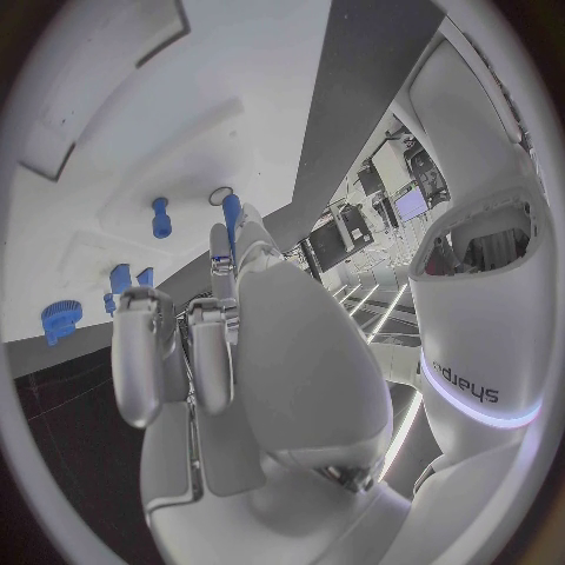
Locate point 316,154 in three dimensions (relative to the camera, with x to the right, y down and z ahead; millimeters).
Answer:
(44, -116, 154)

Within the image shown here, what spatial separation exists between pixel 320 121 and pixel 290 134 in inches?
1.32

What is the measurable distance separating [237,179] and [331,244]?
1297 millimetres

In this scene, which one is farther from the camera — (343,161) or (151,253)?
(343,161)

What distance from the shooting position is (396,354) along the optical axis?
1.219 ft

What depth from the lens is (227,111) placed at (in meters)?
0.065

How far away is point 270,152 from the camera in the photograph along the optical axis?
11.4 centimetres

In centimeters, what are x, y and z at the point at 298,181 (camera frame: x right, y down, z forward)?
(2.8, -10.7, 19.3)

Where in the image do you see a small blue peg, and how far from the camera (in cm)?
[232, 211], 12.7 cm

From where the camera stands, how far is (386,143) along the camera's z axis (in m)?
1.390

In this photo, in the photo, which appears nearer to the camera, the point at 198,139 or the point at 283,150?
the point at 198,139

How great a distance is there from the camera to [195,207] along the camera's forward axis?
4.72 inches

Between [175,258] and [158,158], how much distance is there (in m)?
0.140

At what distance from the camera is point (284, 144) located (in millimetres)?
112

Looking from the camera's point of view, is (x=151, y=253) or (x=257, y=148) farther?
(x=151, y=253)

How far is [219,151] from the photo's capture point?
0.281ft

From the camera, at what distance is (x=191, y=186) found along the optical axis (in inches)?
3.79

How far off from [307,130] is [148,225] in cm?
14.8
